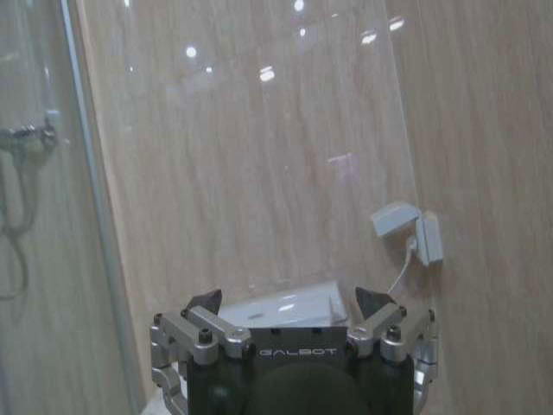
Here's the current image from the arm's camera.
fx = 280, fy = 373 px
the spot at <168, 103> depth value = 104.6 centimetres
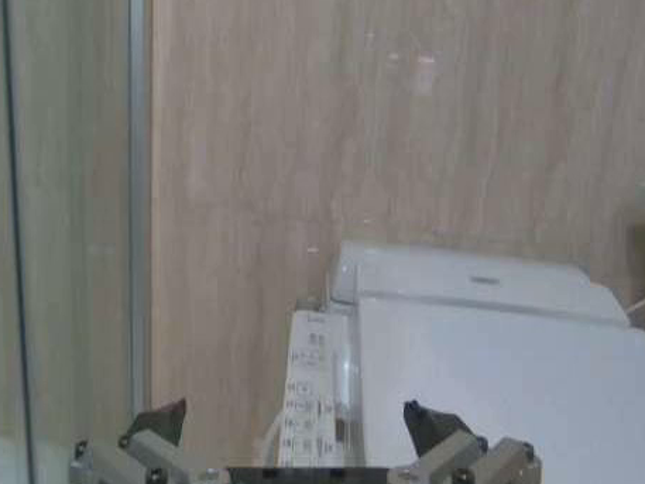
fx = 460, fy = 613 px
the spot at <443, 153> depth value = 93.7 centimetres
